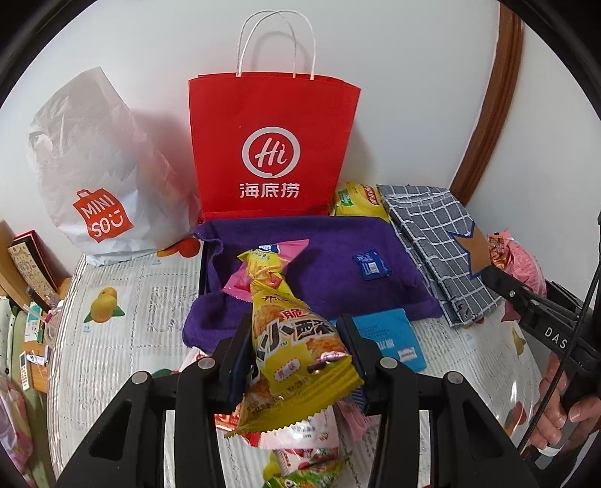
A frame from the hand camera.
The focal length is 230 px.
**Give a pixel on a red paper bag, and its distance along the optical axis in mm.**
(270, 146), 296 mm

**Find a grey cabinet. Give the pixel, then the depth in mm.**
This photo doesn't show any grey cabinet.

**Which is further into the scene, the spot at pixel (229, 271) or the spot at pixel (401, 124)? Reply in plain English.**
Of the spot at pixel (229, 271) and the spot at pixel (401, 124), the one sitting further away is the spot at pixel (401, 124).

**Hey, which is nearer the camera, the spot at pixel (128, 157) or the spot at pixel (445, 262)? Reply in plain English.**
Between the spot at pixel (128, 157) and the spot at pixel (445, 262), the one closer to the camera is the spot at pixel (128, 157).

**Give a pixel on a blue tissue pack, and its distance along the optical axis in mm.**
(391, 338), 230 mm

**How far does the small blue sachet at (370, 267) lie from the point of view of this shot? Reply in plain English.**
The small blue sachet at (370, 267) lies at roughly 360 mm from the camera.

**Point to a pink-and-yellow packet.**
(262, 267)

